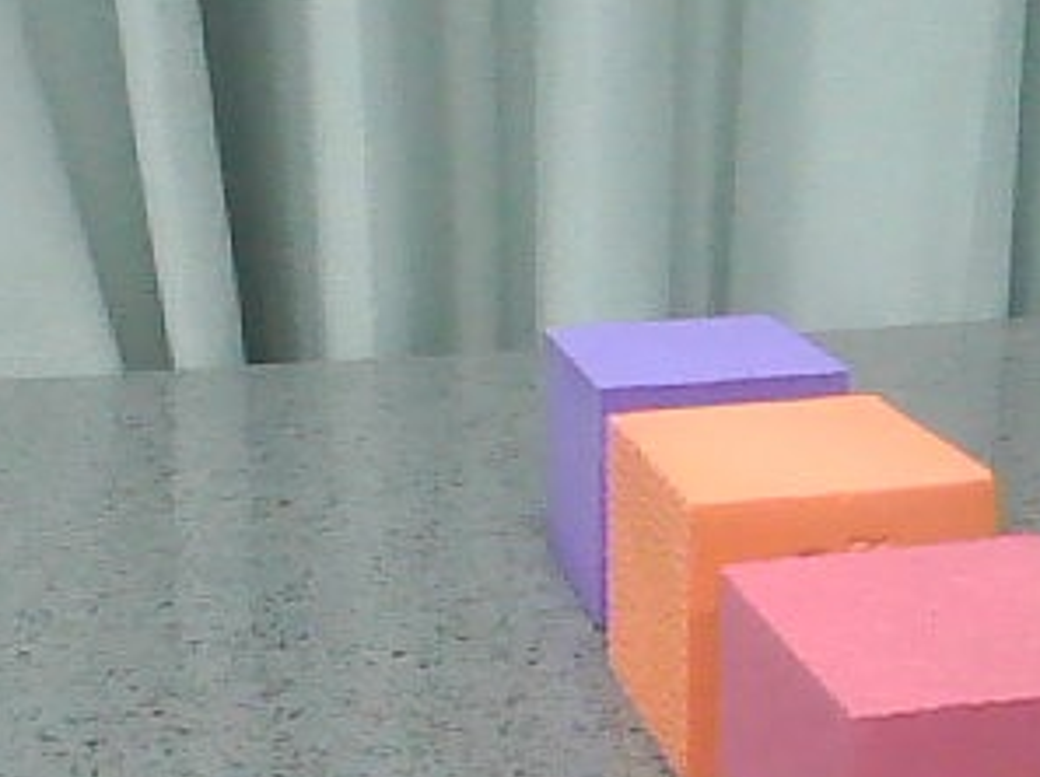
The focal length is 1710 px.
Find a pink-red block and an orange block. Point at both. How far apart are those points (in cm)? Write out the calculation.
Pink-red block: at (978, 757), depth ≈ 23.8 cm
Orange block: at (793, 477), depth ≈ 32.7 cm
Difference in the image plane ≈ 4.4 cm
Depth difference = 32.7 - 23.8 = 8.9 cm
Distance = √(difference in the image plane² + depth difference²) = √(4.4² + 8.9²) = 9.9 cm
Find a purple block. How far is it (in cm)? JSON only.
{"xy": [681, 362], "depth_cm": 40.9}
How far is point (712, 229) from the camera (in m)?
0.700
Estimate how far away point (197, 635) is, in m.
0.407
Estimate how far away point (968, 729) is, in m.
0.237
